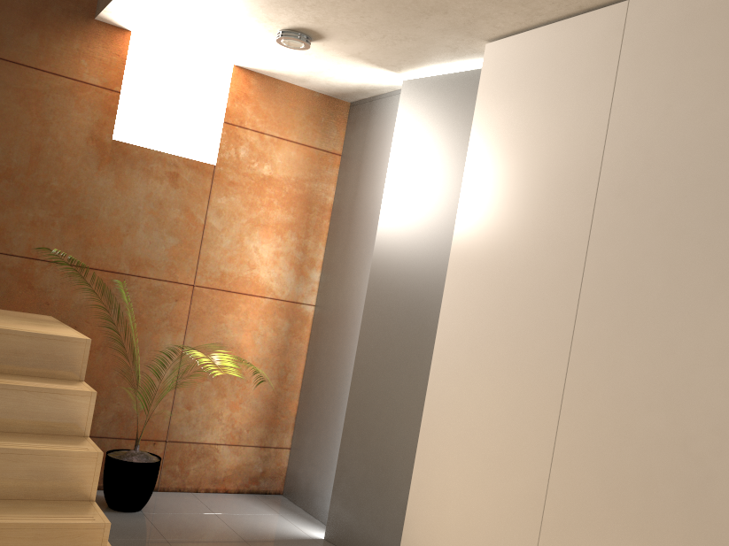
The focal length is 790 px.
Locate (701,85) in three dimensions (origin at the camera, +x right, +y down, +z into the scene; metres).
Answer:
(1.08, -0.60, 2.53)

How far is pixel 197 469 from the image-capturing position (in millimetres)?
4629

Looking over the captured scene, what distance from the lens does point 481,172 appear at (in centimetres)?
341

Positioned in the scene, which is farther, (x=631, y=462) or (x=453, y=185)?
(x=453, y=185)

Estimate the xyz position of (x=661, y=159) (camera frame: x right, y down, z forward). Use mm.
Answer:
(982, -375, 2617)

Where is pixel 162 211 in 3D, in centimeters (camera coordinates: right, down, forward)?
(-114, -35, 444)

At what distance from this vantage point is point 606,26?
293cm

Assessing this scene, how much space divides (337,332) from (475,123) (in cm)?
168

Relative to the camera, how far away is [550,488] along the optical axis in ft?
9.10

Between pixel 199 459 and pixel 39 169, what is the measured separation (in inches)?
73.8

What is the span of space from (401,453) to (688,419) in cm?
173

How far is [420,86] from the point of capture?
415 cm

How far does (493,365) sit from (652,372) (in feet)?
2.47

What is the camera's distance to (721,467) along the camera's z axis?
2245 mm

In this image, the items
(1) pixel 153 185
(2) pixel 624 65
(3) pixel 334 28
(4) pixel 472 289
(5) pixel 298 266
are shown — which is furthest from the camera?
(5) pixel 298 266

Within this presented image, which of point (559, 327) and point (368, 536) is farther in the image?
point (368, 536)

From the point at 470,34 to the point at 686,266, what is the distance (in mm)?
1568

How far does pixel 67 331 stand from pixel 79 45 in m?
1.63

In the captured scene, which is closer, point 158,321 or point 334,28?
point 334,28

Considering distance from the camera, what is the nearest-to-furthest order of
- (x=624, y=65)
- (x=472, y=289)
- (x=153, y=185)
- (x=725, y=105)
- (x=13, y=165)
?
(x=725, y=105)
(x=624, y=65)
(x=472, y=289)
(x=13, y=165)
(x=153, y=185)

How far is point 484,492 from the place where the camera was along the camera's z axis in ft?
10.0

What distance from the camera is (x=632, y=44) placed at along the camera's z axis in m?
2.81

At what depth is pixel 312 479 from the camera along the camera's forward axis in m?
4.64
